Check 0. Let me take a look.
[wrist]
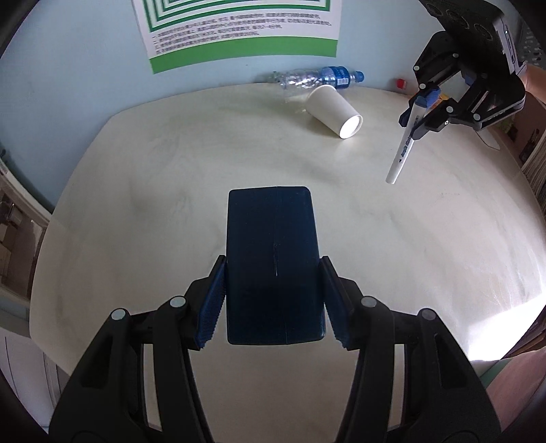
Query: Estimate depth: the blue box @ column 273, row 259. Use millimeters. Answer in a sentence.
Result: That's 111 mm.
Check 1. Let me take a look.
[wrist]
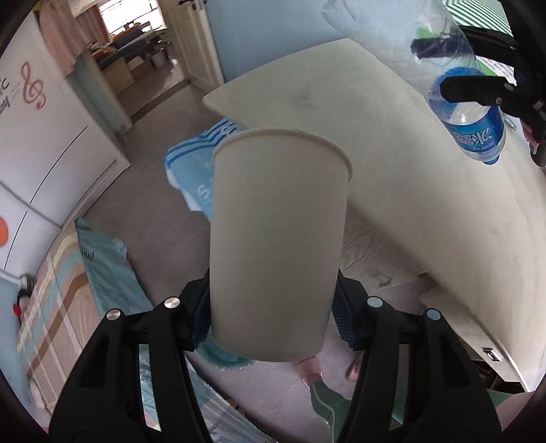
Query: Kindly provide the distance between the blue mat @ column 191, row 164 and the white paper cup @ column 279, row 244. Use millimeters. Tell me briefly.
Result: Approximately 683 mm.
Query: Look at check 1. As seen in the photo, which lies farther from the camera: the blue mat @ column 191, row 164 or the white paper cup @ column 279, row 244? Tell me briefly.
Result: The blue mat.
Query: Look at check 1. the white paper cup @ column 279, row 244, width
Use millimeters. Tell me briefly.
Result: 56 mm
